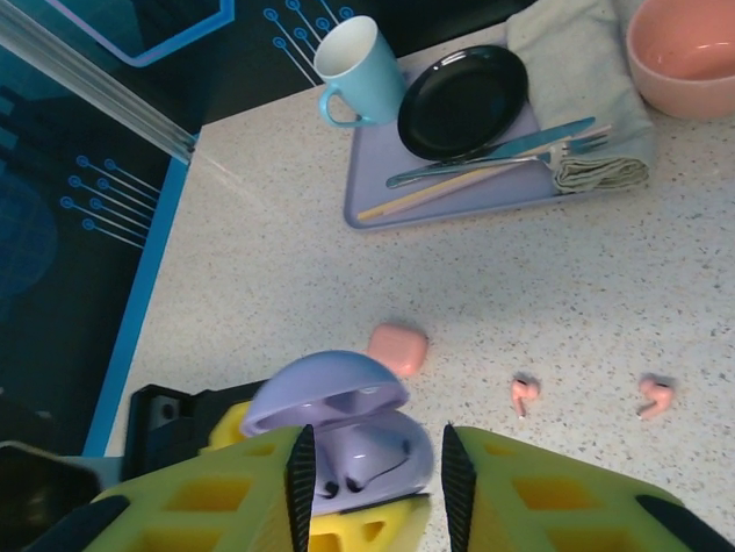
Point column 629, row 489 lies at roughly 0.06 m from the camera.
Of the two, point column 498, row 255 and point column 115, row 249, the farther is point column 115, row 249.
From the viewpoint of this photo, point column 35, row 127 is 0.67 m away.
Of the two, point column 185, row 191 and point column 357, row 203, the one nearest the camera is point column 357, row 203.
